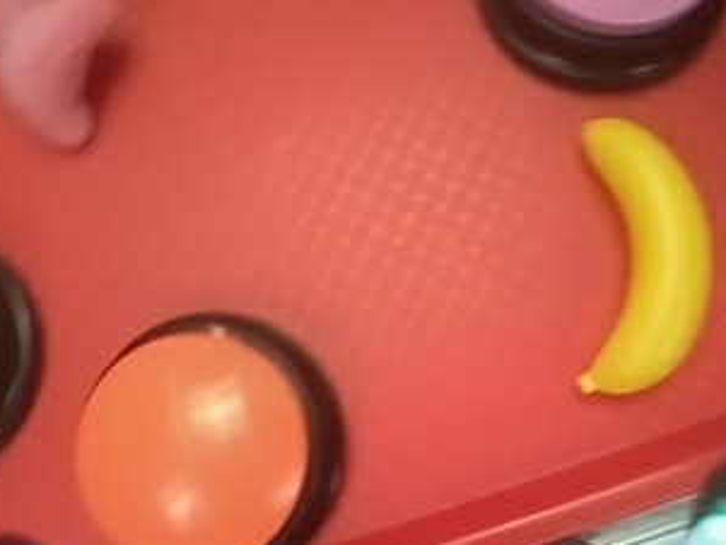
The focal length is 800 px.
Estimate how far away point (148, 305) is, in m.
0.280
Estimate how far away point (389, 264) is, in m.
0.275
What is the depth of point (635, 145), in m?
0.255
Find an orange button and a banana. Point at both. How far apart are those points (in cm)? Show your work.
Orange button: pixel (194, 432), depth ≈ 23.7 cm
Banana: pixel (659, 203), depth ≈ 24.8 cm
Difference in the image plane ≈ 15.9 cm
Depth difference = 24.8 − 23.7 = 1.1 cm
Straight-line distance = √(difference in the image plane² + depth difference²) = √(15.9² + 1.1²) = 15.9 cm
